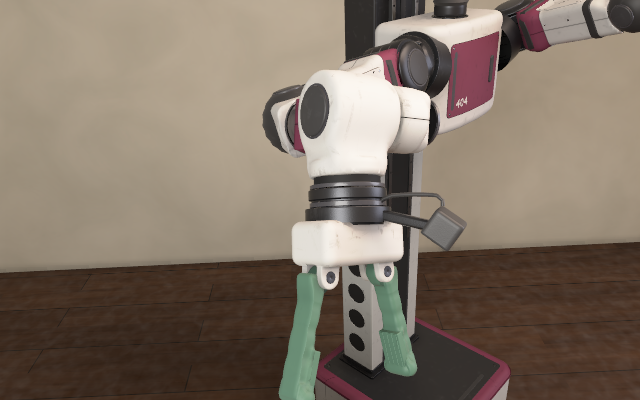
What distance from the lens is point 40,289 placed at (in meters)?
2.277

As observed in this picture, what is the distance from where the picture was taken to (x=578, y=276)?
219.9cm

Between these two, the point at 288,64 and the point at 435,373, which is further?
the point at 288,64

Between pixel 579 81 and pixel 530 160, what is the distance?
360 mm

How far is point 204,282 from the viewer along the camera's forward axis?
227.3cm

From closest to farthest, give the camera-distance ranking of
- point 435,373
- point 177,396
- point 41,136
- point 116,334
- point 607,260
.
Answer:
point 435,373 → point 177,396 → point 116,334 → point 41,136 → point 607,260

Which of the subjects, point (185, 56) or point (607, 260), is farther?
point (607, 260)

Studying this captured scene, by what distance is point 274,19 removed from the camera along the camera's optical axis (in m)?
1.949

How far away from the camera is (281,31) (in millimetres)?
1968

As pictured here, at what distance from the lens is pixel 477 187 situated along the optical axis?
227.5 cm

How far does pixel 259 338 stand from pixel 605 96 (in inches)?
65.07

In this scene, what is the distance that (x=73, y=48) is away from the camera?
1.977 meters

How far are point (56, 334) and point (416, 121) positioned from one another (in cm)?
199.0

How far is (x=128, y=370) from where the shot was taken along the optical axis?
1821 millimetres

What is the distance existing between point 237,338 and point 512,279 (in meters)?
1.148

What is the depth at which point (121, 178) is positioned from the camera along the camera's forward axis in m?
2.217

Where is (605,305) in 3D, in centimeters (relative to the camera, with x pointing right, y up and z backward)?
(109.4, -40.4, -202.5)

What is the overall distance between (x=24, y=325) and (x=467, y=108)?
6.220ft

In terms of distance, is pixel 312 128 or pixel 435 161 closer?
pixel 312 128

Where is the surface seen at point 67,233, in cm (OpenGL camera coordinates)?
(-111.2, -14.8, -232.7)

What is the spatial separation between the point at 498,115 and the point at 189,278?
1470 mm

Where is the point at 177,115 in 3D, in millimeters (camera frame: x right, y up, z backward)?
(-567, 336, -2102)

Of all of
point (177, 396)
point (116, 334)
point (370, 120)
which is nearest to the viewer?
point (370, 120)
